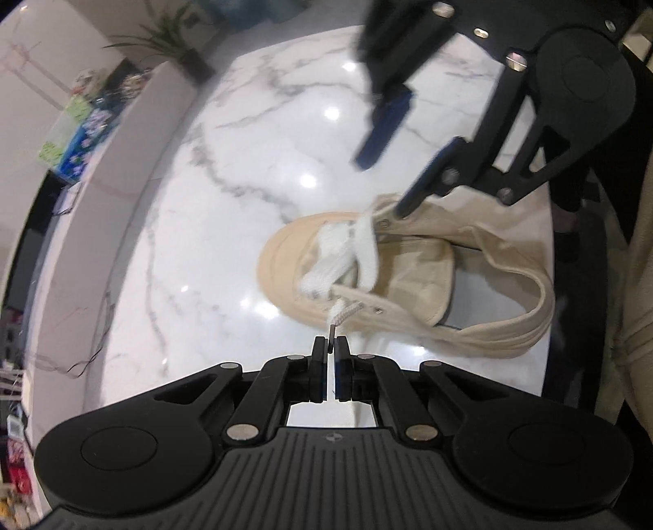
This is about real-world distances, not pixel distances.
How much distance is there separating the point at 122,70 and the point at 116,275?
1.13 m

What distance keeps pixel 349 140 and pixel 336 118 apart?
0.171 feet

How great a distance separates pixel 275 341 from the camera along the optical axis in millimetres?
295

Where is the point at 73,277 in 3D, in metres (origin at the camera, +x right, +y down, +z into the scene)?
(-1.128, 0.028, 0.970)

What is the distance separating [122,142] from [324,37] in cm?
115.8

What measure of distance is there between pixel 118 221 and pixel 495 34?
1.53 metres

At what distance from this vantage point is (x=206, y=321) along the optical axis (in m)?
0.34

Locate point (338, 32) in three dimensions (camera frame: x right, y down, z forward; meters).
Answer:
(0.013, -0.464, 0.457)

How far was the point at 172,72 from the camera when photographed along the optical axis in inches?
47.93

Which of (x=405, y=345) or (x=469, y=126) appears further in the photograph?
(x=469, y=126)

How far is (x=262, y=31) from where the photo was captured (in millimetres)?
1480

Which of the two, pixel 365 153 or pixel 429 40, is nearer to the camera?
pixel 429 40

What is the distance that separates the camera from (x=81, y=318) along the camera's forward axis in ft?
3.35

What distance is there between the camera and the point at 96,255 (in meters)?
1.08

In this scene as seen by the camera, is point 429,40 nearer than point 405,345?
Yes

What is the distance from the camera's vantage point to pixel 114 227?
1144mm

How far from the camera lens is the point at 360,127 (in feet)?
1.14

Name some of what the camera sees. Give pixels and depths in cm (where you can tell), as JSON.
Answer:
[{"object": "white lace", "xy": [363, 253]}, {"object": "beige shoe", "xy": [408, 277], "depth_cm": 20.9}, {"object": "marble table", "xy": [171, 228], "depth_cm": 42.0}]
